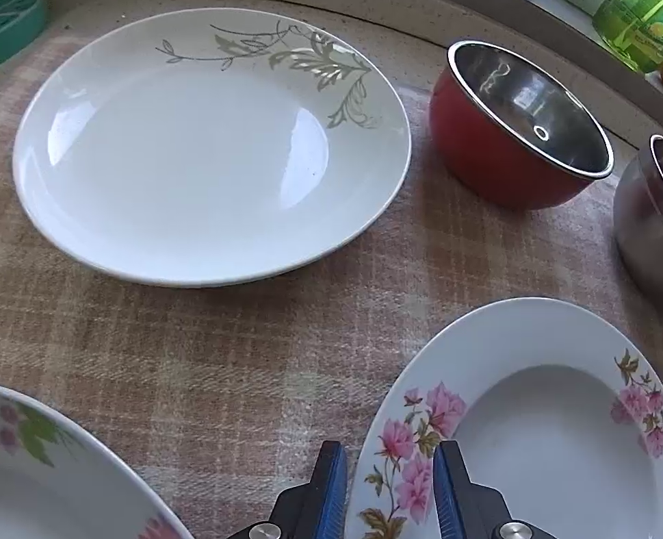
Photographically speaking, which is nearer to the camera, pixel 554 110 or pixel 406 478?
pixel 406 478

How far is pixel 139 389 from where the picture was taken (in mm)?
137

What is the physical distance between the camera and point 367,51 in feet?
1.061

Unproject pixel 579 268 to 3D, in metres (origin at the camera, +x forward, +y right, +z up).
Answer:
(0.225, 0.149, 0.005)

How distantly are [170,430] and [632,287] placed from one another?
0.942ft

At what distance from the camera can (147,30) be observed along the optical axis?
0.193 m

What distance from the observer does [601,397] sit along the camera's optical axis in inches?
6.50

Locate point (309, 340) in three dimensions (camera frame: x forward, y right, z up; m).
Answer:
(0.160, -0.009, -0.027)

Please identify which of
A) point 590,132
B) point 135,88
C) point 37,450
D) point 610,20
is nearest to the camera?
point 37,450

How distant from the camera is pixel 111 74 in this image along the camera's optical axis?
0.600ft

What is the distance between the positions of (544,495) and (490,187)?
0.504 feet

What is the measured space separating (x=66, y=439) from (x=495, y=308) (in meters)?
0.160

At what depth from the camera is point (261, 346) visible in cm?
15.5

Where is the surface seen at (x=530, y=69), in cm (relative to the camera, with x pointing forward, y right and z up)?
(23.0, 12.1, 13.6)

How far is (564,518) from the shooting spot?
0.142 m

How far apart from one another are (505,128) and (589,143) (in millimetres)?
91

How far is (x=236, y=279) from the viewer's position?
0.130m

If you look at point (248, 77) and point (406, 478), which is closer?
point (406, 478)

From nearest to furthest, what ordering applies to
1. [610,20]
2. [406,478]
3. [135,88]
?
[406,478] → [135,88] → [610,20]

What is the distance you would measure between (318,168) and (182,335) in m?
0.101

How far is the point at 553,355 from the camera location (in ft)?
0.538

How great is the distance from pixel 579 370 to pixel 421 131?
6.33 inches

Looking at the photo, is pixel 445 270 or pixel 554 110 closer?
pixel 445 270
